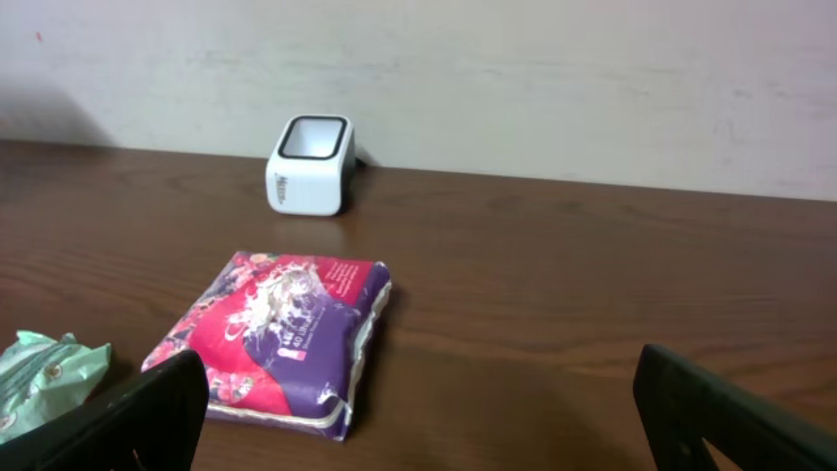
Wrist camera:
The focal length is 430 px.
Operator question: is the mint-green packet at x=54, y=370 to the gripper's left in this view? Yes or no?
yes
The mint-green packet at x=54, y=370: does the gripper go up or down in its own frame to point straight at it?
down
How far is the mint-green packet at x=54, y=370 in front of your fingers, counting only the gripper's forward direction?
5.0 inches
